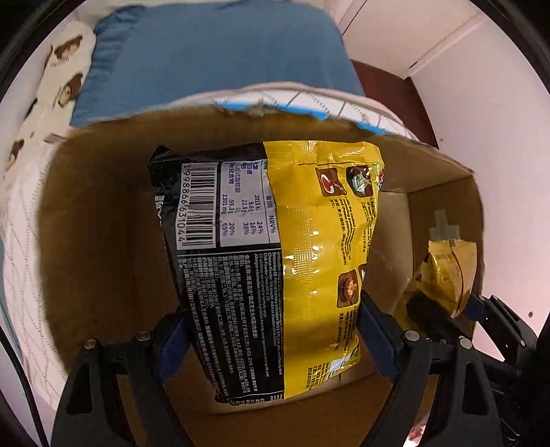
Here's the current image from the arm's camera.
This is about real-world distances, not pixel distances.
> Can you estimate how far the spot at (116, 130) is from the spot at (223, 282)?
Around 3.6 inches
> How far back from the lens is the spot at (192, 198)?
Around 3.2 inches
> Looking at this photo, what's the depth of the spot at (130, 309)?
Around 5.2 inches
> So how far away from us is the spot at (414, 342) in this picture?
Around 2.4 inches
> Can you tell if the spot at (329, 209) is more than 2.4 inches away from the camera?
Yep
